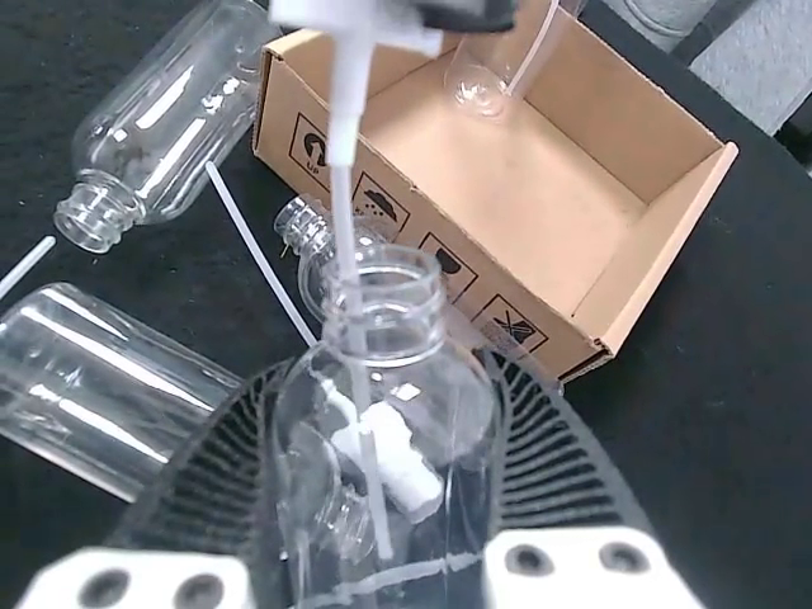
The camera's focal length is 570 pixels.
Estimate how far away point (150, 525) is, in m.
0.085
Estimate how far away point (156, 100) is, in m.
0.200
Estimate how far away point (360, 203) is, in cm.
21.3
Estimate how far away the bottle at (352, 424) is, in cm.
11.1
